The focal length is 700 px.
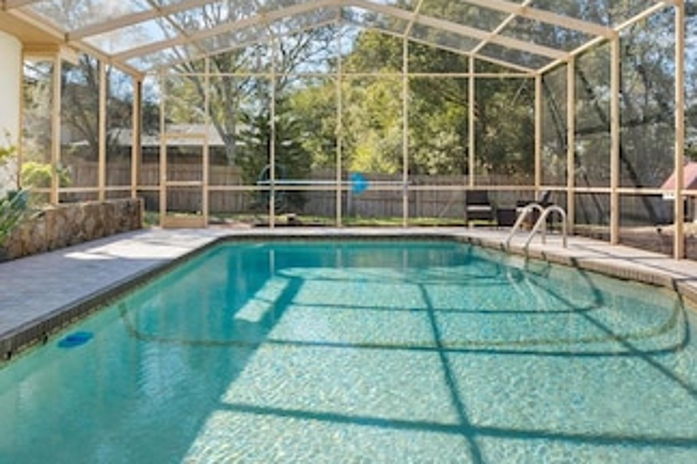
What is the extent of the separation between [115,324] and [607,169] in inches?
299

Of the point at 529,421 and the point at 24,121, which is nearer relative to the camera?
the point at 529,421

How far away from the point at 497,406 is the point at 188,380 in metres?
1.71

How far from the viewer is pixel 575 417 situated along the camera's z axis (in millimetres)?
3434

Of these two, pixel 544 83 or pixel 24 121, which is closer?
pixel 24 121

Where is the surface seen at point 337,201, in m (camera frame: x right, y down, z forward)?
(-0.21, -0.59, 13.51)

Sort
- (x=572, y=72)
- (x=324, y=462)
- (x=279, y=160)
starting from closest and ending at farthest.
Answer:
(x=324, y=462) < (x=572, y=72) < (x=279, y=160)

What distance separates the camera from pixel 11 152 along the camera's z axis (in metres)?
8.69

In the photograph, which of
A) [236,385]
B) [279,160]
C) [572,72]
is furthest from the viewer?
[279,160]

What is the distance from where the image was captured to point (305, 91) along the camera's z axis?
15.0m

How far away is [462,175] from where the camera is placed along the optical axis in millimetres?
13751

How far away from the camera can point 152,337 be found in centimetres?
499

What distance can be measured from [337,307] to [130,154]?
890 cm

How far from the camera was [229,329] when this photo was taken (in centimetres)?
532

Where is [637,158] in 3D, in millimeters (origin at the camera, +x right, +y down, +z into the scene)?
(3832, -978, 9305)

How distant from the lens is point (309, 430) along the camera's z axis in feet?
10.6

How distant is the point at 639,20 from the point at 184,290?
6623mm

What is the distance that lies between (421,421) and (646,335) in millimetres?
2568

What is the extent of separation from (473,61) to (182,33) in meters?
5.27

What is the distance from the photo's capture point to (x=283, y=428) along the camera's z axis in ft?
10.7

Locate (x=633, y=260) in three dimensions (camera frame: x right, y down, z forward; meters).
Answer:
(3.31, 0.32, 8.19)

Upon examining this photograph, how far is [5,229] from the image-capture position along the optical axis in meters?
4.45

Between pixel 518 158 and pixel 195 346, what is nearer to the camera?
pixel 195 346
